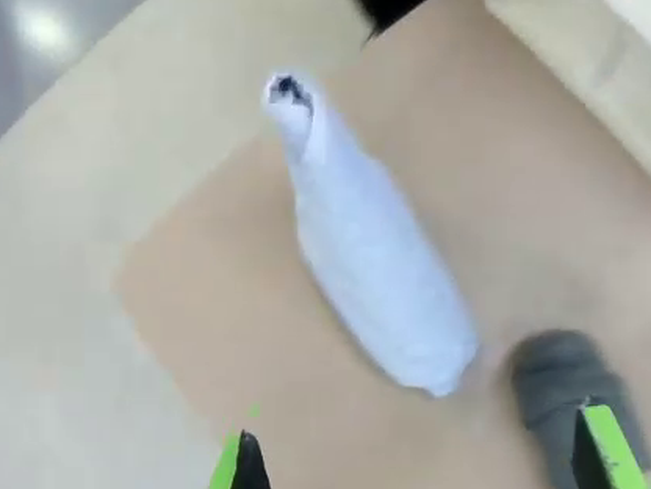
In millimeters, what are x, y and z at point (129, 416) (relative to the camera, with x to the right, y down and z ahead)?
(-524, 446, 1396)

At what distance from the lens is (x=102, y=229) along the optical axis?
1.488m

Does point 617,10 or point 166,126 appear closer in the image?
point 617,10

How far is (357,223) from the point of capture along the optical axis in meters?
0.338

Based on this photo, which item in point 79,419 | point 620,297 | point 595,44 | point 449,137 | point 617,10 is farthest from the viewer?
point 79,419

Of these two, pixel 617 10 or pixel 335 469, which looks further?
pixel 335 469

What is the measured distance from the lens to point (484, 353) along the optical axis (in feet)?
1.438

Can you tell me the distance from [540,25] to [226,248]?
1.101ft

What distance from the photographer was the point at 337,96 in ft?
1.640

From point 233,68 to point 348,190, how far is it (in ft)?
4.204

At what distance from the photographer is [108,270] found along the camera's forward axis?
146.6 cm

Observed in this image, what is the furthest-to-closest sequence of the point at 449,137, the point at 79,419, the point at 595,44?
1. the point at 79,419
2. the point at 449,137
3. the point at 595,44

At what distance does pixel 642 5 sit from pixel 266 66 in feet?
3.746

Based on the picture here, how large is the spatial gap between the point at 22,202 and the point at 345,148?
155.8 cm

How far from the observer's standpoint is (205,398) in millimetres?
472

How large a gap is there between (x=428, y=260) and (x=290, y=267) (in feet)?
0.446

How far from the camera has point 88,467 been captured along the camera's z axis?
140.0 cm

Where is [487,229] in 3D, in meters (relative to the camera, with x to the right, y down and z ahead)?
(0.133, -0.013, 0.456)

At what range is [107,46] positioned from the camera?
1595mm

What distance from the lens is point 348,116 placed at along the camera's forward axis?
0.495 m

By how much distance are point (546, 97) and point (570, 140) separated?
4.4cm

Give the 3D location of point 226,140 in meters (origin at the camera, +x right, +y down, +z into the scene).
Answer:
(-0.261, -0.273, 1.458)

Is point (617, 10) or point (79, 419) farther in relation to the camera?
point (79, 419)
